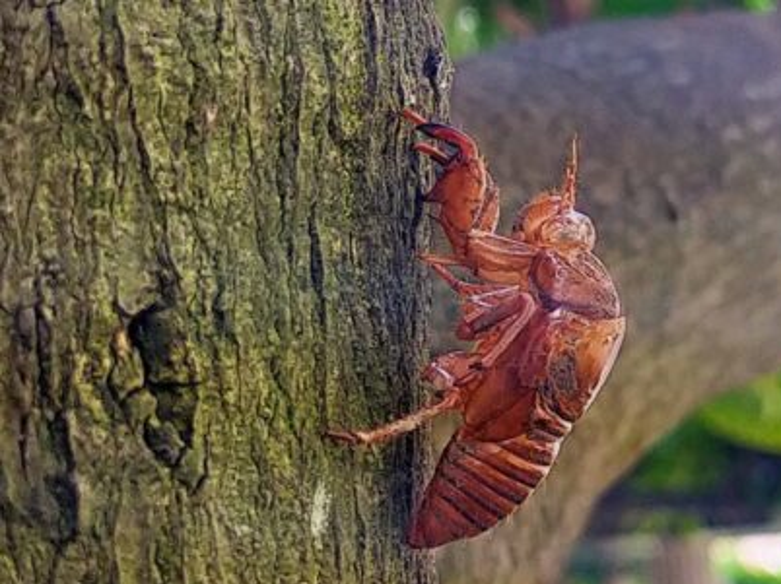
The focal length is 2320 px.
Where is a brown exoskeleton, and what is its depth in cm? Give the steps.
Location: (509, 336)
Edges: (482, 530), (576, 146)
Size in the image = √((576 - 482)² + (530 - 146)²) = 395 px
Real size ≈ 3.6 cm
Depth = focal length × real size / size in the image = 2320 × 3.6 / 395 = 21.1 cm
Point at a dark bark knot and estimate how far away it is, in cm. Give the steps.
Location: (168, 389)
Edges: (156, 305), (183, 484)
Size in the image = √((183 - 156)² + (484 - 305)²) = 181 px
Real size ≈ 1.4 cm
Depth = focal length × real size / size in the image = 2320 × 1.4 / 181 = 17.9 cm
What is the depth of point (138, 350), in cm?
18.1
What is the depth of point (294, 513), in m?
0.187
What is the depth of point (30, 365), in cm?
17.8
